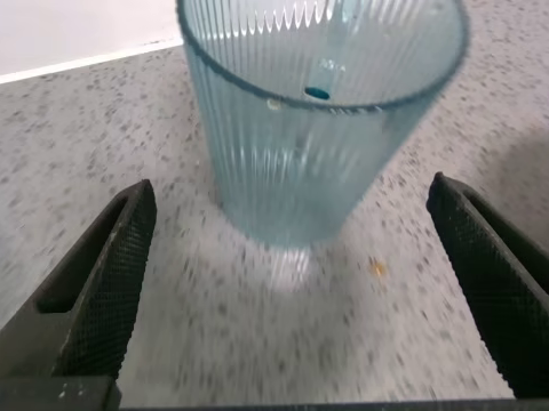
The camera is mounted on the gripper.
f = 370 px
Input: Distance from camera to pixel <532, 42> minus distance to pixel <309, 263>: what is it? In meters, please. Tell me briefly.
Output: Pixel <532, 42> is 0.090 m farther back.
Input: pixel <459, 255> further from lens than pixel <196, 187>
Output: No
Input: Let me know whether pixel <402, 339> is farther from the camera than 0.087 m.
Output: Yes
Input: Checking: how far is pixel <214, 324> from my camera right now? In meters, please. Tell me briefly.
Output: Roughly 0.163 m.
